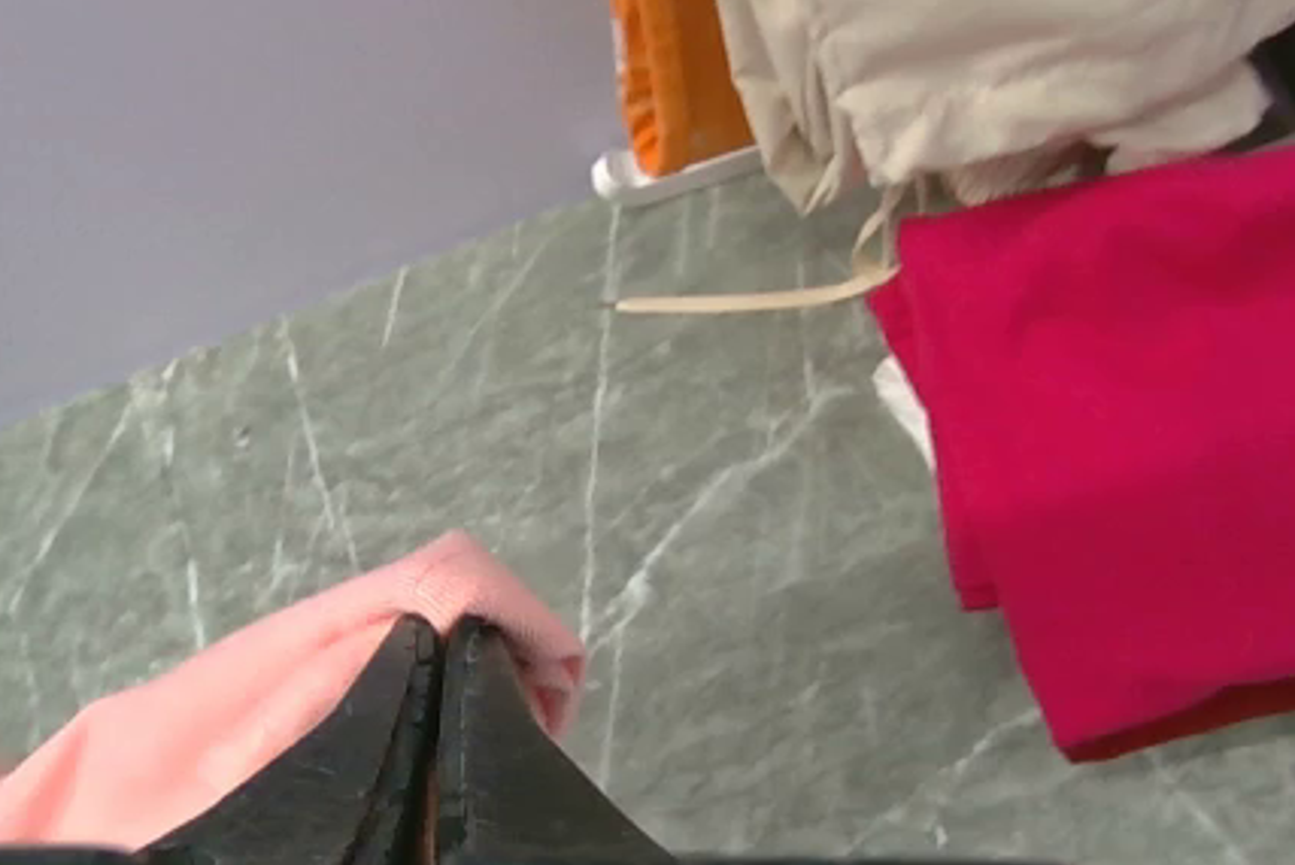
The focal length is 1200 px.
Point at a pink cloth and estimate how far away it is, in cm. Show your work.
Pixel: (1169, 365)
Edges: (1143, 174), (1250, 685)
Span in pixels = √((1250 − 1143)² + (685 − 174)²) = 522 px
Actual span ≈ 19.7 cm
Depth = focal length × actual span ÷ span in pixels = 1200 × 19.7 ÷ 522 = 45.3 cm
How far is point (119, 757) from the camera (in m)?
0.163
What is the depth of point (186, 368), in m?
0.819
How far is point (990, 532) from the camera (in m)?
0.482
